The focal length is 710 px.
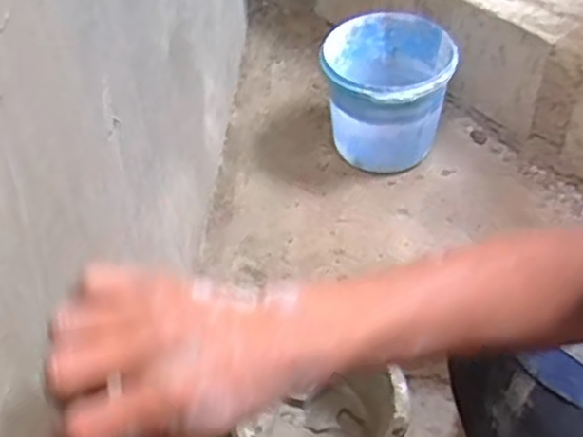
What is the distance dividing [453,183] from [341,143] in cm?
20.1

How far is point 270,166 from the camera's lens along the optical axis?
1251 mm

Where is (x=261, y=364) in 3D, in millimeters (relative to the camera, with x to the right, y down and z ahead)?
(-16, 78, 375)

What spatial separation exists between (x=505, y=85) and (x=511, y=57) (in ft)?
0.178

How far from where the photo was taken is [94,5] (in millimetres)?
682

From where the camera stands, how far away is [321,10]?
152.2cm

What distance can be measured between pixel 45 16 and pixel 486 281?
15.40 inches

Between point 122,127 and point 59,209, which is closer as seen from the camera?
point 59,209

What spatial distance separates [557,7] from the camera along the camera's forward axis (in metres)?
1.118

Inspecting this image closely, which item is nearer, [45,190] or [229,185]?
[45,190]

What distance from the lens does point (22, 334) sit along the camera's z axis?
0.527 meters

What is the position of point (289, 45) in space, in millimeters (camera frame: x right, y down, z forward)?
(-5, -366, 1510)

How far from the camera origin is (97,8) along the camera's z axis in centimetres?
68.9

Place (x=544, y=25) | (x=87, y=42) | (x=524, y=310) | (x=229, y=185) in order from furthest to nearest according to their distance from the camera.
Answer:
(x=229, y=185), (x=544, y=25), (x=87, y=42), (x=524, y=310)

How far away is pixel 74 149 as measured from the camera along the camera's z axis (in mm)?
628

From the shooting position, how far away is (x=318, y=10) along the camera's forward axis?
153.0cm

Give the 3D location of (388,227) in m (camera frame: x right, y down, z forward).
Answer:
(0.156, 0.014, 1.137)

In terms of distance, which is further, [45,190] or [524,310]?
[45,190]

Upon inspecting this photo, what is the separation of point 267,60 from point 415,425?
2.572 ft

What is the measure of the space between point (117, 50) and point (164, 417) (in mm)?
503

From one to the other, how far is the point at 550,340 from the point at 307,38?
1.149 m

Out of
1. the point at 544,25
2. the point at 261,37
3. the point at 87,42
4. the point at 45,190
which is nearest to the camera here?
the point at 45,190

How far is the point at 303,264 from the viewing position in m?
1.096
